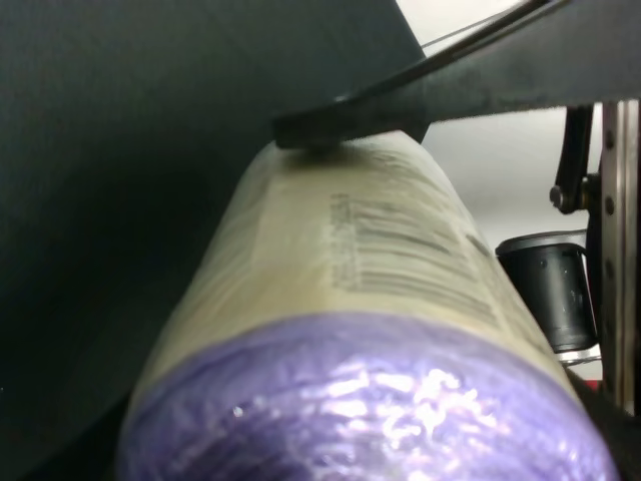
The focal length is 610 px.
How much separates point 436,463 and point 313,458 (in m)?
0.01

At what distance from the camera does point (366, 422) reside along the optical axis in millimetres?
64

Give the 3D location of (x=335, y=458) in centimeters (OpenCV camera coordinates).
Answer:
(0.1, 2.3, 6.5)

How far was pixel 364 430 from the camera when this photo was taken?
64 millimetres

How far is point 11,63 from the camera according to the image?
276mm

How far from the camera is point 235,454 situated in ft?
0.21

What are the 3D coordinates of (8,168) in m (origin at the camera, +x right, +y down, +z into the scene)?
(-0.144, -0.034, 0.278)

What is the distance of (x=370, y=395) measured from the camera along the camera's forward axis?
64 mm

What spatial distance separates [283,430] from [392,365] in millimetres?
13

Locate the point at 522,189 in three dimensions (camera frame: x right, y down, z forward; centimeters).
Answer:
(16.9, -4.7, 52.6)

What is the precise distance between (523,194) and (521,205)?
0.47 inches

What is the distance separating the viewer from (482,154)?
0.51m

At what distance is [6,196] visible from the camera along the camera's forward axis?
27.8 centimetres

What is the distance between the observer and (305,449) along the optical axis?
6.4cm

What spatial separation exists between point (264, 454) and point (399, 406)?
15 millimetres

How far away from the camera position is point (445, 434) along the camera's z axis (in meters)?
0.07
